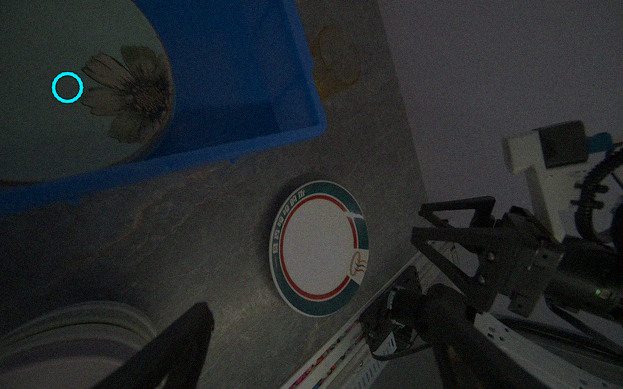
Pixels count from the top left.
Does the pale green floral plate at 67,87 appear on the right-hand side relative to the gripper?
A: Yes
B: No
B: No
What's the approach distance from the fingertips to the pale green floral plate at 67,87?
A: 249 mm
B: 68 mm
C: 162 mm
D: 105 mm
C: 162 mm
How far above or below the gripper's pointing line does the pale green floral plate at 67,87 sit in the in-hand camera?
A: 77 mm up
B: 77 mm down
A: 77 mm up
